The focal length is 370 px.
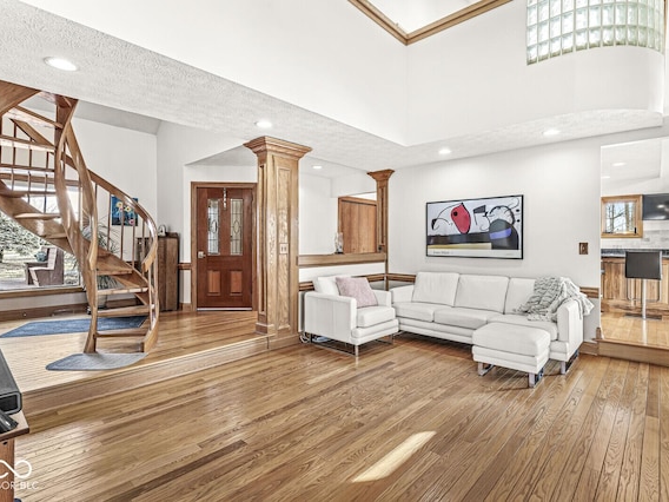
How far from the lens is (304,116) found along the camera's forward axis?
354cm

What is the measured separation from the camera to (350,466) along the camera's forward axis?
84.0 inches

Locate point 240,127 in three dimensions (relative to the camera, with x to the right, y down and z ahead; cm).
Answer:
(-98, -129, 394)

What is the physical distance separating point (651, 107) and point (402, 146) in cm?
239

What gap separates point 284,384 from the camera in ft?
11.0

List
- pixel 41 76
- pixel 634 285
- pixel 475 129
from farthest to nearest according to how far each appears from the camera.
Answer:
pixel 634 285 → pixel 475 129 → pixel 41 76

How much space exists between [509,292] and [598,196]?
57.0 inches

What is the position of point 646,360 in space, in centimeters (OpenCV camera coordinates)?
(327, 114, 380)

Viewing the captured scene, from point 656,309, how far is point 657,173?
249 centimetres

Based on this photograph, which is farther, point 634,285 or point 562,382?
point 634,285

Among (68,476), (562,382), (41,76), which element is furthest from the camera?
(562,382)

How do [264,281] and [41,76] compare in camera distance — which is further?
[264,281]

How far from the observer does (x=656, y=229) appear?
6631mm

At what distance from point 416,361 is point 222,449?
7.55 ft

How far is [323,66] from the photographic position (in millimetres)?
3497

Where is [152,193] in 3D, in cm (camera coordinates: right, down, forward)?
(-325, -102, 677)

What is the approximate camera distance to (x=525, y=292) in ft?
14.2

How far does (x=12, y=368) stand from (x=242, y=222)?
3556mm

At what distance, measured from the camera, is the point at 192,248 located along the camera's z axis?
241 inches

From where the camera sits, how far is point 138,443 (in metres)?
2.40

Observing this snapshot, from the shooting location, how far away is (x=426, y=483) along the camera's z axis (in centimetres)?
197

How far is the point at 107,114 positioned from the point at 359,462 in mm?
6441

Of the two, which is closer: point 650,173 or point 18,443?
point 18,443
